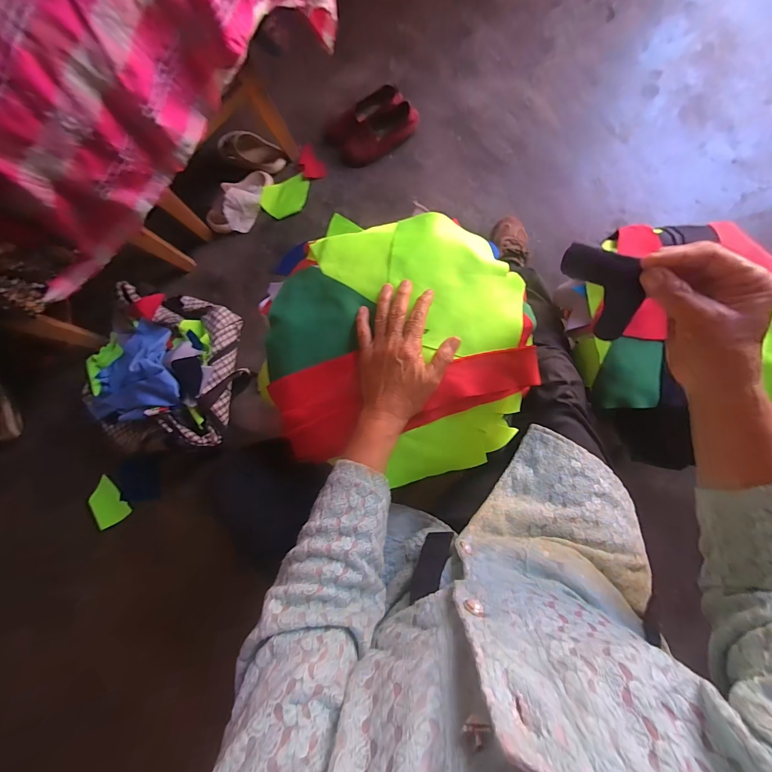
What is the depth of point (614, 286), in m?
0.304
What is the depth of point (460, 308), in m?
0.415
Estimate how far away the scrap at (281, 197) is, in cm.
105.3
